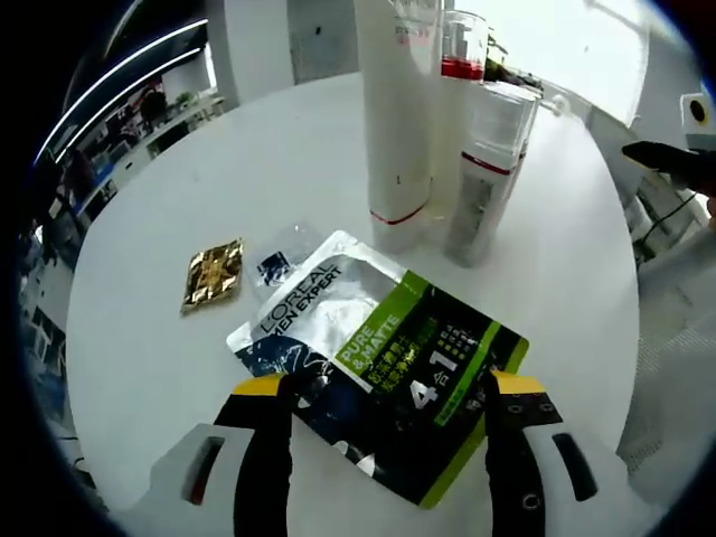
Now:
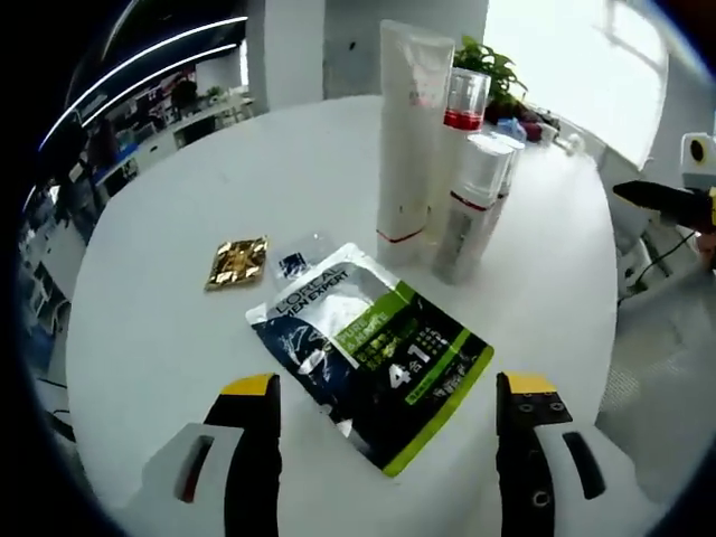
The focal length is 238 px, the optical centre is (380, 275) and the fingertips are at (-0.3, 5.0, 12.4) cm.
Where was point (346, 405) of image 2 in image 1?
[363, 440]
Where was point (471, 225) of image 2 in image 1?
[491, 193]
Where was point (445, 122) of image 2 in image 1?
[443, 72]
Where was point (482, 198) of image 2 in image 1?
[504, 158]
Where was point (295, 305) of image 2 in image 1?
[283, 321]
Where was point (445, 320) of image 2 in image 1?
[469, 313]
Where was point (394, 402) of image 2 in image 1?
[421, 425]
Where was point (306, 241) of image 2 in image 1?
[287, 236]
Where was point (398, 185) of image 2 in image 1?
[393, 152]
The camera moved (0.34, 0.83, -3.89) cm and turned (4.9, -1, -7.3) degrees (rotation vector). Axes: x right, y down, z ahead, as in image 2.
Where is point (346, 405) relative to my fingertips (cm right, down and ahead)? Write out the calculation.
In image 1: (363, 440)
Lens distortion: too large to triangulate
Estimated depth ≈ 13.2 cm
Right of the camera ≈ -2.1 cm
Down from the camera ≈ 8.1 cm
From the fingertips = (right, down, depth) − fingertips = (-2.1, 8.1, 13.2) − (-0.3, 5.0, 12.4) = (-1.8, 3.1, 0.8) cm
Would closing now pinch that exact spot? no
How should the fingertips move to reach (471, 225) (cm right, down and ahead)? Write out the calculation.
In image 1: (491, 193)
Lens distortion: too large to triangulate
Estimated depth ≈ 14.9 cm
Right of the camera ≈ 6.1 cm
Down from the camera ≈ -3.4 cm
From the fingertips = (right, down, depth) − fingertips = (6.1, -3.4, 14.9) − (-0.3, 5.0, 12.4) = (6.4, -8.4, 2.5) cm
Would closing now pinch that exact spot? no
